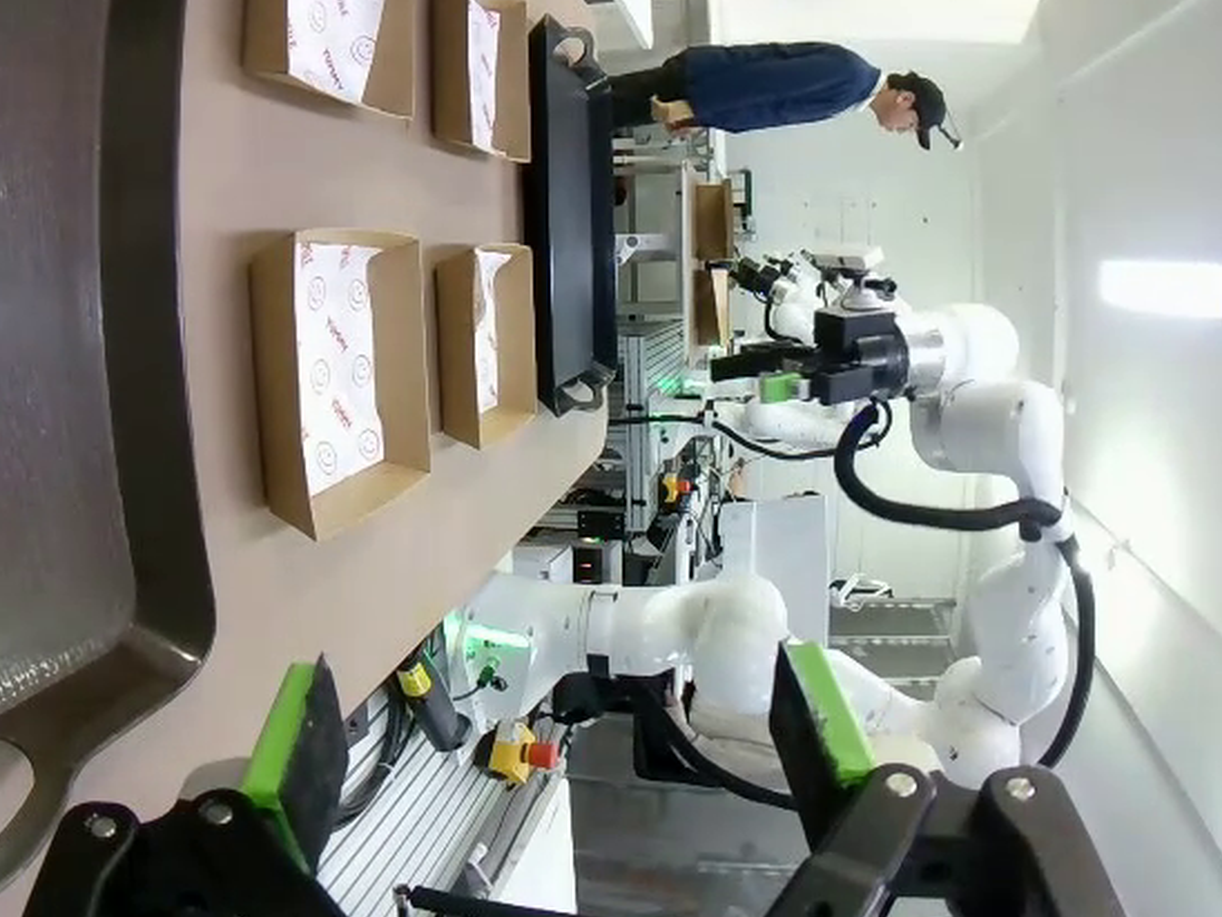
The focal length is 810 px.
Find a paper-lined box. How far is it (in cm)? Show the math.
Position in the image: (335, 293)
Opposite edges: (334, 231), (348, 528)
Size in pixels = √((348 - 334)² + (528 - 231)²) = 297 px
Real size ≈ 15.8 cm
Distance = focal length · real size / size in pixels = 810 · 15.8 / 297 = 43.1 cm
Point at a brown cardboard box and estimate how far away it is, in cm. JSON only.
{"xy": [460, 427], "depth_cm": 57.0}
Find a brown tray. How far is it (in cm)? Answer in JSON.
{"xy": [43, 567], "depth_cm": 23.3}
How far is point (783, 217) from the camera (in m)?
4.618
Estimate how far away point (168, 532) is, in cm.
27.6
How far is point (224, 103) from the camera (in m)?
0.337
